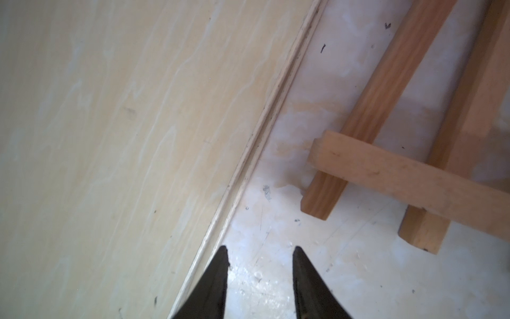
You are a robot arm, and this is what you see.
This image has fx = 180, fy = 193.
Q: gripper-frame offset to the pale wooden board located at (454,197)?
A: The move is 0.099 metres right, 0.030 metres up and 0.010 metres forward.
